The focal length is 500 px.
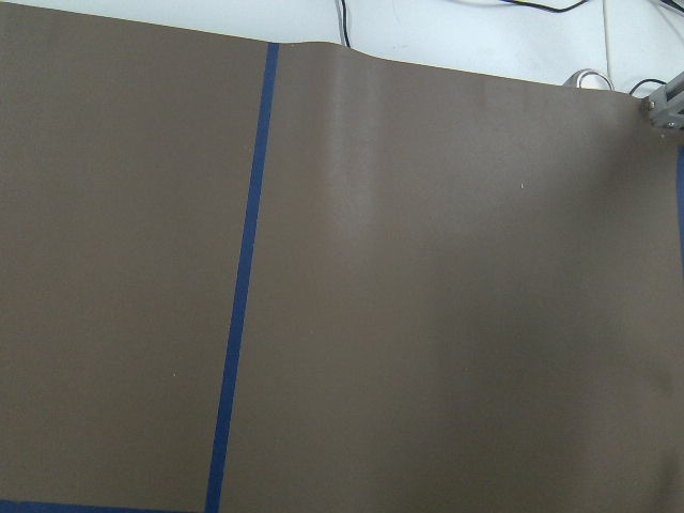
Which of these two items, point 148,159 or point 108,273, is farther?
point 148,159

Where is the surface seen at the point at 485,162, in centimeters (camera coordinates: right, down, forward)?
(13.1, -8.7, 45.3)

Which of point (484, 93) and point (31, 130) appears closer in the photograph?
point (31, 130)

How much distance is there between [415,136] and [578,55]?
326mm

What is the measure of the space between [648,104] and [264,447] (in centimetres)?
47.2

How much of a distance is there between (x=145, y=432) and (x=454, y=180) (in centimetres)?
32.6

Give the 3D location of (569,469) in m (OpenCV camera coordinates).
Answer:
(0.183, 0.170, 0.399)

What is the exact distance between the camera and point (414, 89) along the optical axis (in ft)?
1.51

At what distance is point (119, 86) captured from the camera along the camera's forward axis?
0.43 meters

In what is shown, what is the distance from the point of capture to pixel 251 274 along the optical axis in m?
0.40

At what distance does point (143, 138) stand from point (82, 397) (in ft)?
0.69

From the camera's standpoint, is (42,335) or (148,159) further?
(148,159)

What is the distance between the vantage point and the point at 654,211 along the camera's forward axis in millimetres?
463

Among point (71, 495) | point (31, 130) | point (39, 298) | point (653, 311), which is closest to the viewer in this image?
point (71, 495)

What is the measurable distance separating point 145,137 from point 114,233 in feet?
0.28

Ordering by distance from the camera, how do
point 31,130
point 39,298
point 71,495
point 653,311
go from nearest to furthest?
point 71,495
point 39,298
point 31,130
point 653,311

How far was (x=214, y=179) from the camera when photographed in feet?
1.37

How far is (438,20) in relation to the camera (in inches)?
24.09

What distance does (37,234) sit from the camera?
38.9 centimetres

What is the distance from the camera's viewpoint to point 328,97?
1.466 feet

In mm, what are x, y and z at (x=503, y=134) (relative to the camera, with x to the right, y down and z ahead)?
(151, -116, 462)

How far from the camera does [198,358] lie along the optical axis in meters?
0.38

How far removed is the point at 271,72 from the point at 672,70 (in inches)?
20.98
